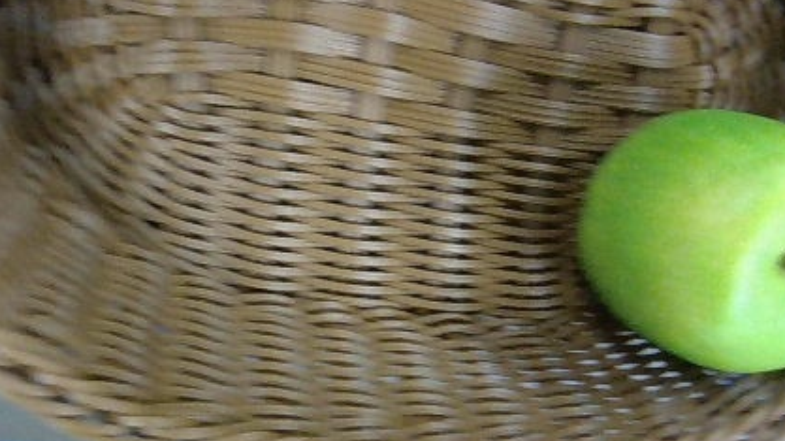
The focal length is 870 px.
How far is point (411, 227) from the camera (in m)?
0.300
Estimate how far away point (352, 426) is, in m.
0.263
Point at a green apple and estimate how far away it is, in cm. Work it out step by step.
Position in the image: (725, 232)
Endpoints: (723, 110), (723, 370)
Apparent size = 370 − 110 = 260 px
Real size ≈ 8.1 cm
Distance from the camera = focal length × real size / apparent size = 870 × 8.1 / 260 = 27.1 cm
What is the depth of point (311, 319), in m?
0.291
